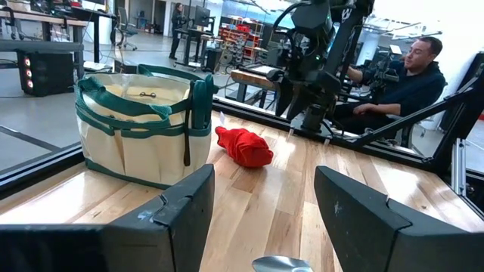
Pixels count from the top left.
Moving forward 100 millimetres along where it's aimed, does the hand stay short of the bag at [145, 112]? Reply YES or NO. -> YES
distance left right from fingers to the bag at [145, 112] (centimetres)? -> 13.4 centimetres to the left
